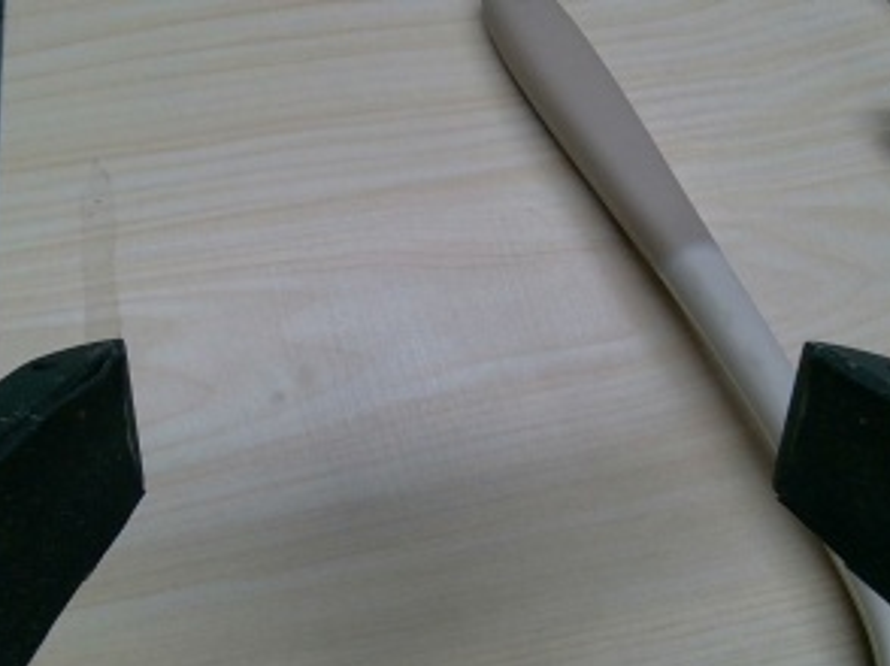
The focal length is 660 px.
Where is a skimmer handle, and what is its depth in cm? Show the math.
Position in the image: (649, 195)
Edges: (562, 145), (627, 101)
Size in pixels = sqrt((627 - 562)^2 + (145 - 101)^2) = 78 px
Real size: about 2.1 cm
Distance from the camera = focal length * real size / size in pixels = 660 * 2.1 / 78 = 17.8 cm
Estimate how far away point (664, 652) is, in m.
0.149
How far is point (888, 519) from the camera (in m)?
0.077
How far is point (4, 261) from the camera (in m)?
0.190
